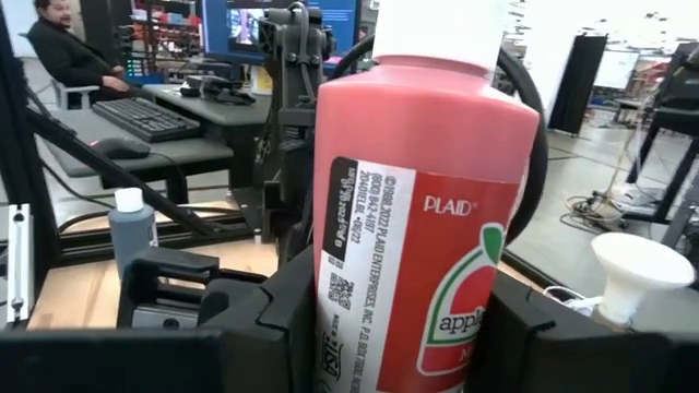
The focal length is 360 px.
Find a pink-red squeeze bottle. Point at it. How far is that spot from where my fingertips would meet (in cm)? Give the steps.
Where the fingertips would meet: at (384, 258), depth ≈ 10.9 cm
Pink-red squeeze bottle: at (426, 135), depth ≈ 6.3 cm
Ahead = object depth - fingertip depth = 6.3 - 10.9 = -4.6 cm
Right of the fingertips ≈ 0.3 cm
Down from the fingertips ≈ -3.0 cm
Total distance = √(ahead² + right² + down²) = √((-4.6)² + 0.3² + (-3.0)²) = 5.5 cm
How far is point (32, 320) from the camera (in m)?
0.439
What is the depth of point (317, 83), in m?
0.363
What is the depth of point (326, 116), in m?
0.074
